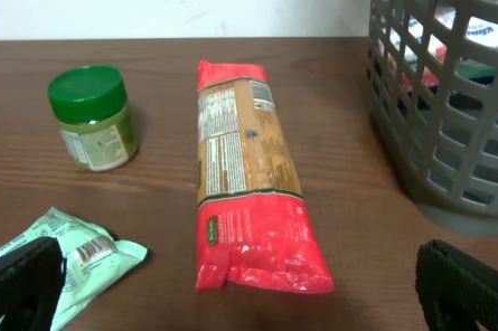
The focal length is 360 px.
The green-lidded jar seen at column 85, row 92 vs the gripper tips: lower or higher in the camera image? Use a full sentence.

In the camera image, the green-lidded jar seen at column 85, row 92 appears higher than the gripper tips.

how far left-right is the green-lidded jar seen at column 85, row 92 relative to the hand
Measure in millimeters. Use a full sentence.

The arm's lateral step to align the jaws with the green-lidded jar seen at column 85, row 92 is 133 millimeters to the left.

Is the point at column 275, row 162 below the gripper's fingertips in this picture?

No.

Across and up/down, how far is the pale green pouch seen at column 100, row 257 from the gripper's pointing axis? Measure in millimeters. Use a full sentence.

To line the gripper up with the pale green pouch seen at column 100, row 257 in its own frame, it should move 91 millimeters to the left and 109 millimeters down.

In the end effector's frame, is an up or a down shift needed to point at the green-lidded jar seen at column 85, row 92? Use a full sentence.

In the tool frame, pointing straight at the green-lidded jar seen at column 85, row 92 requires the gripper to move down.

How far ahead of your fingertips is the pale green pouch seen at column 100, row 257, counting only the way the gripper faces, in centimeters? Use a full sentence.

For the fingertips to be even with the pale green pouch seen at column 100, row 257, the arm must advance 10.8 centimeters.

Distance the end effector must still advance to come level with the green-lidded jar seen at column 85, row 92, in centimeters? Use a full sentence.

The fingertips would come level with the green-lidded jar seen at column 85, row 92 after a forward move of 22.7 centimeters.

